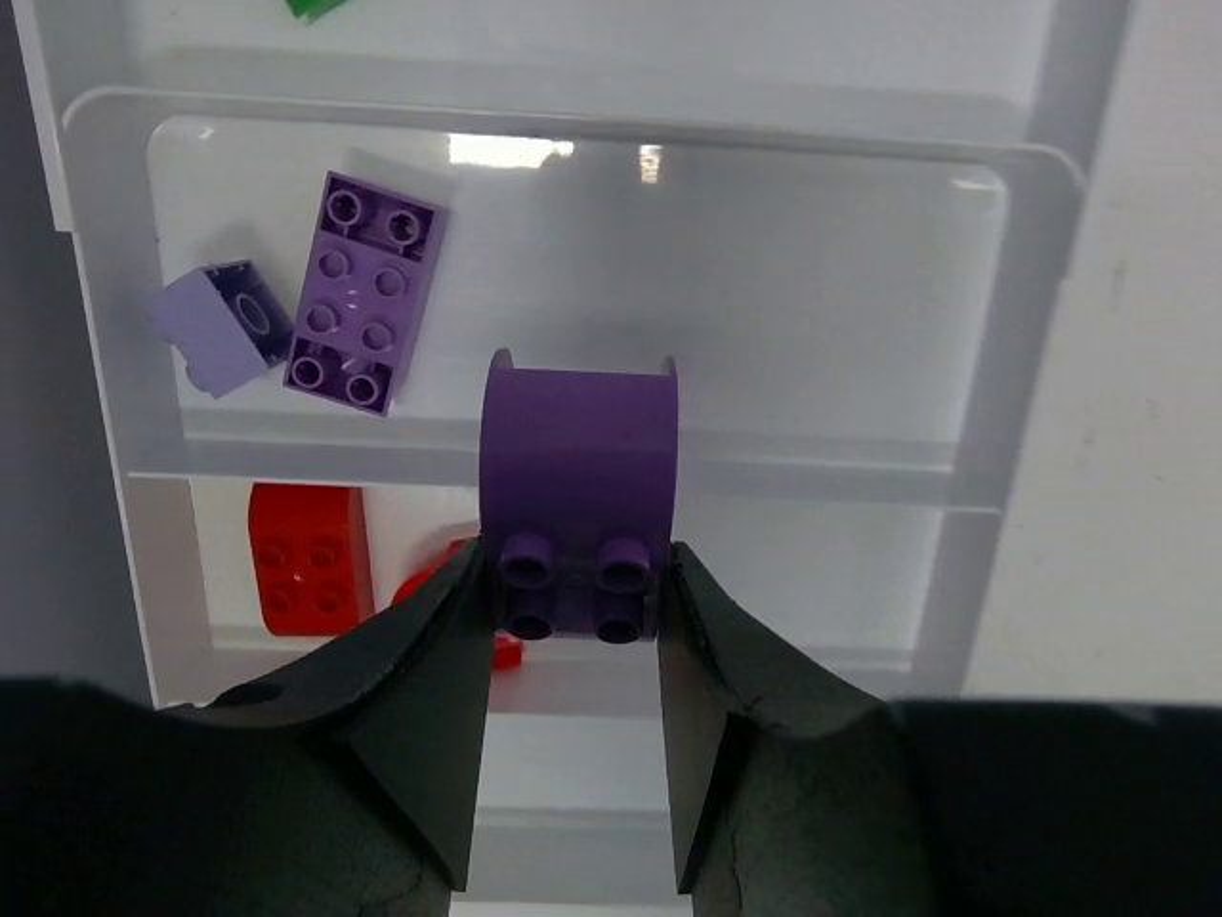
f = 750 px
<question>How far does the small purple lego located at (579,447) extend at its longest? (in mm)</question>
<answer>I make the small purple lego located at (579,447) about 48 millimeters.</answer>
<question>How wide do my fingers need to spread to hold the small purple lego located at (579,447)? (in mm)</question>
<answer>Best guess: 32 millimeters.</answer>
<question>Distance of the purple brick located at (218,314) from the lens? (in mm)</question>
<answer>That's 202 millimeters.</answer>
